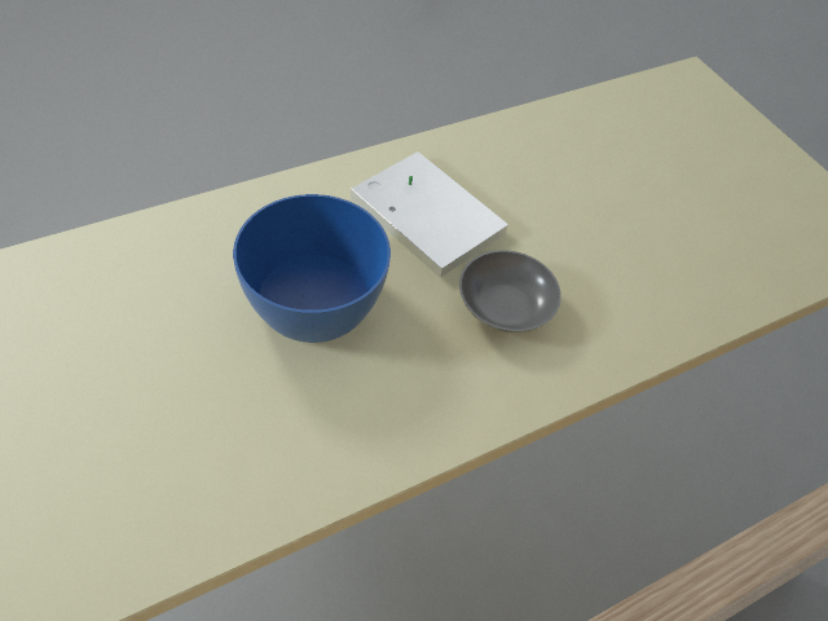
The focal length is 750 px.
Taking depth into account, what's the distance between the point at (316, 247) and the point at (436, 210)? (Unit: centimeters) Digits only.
17.4
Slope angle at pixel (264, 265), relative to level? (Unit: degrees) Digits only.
68
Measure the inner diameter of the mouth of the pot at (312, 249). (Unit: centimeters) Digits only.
17.3
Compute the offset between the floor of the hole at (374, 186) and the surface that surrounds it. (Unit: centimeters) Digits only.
0.3
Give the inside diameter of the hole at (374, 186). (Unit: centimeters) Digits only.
1.9
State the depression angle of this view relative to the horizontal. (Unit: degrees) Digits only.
53
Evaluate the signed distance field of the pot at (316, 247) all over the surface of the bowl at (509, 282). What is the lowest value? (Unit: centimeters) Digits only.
9.5
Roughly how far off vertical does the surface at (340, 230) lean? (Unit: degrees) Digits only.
14
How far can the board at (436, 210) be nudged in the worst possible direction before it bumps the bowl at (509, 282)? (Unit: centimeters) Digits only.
2.3
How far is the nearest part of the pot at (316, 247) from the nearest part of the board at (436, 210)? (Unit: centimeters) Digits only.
6.7
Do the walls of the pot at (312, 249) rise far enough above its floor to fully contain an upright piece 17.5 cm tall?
no
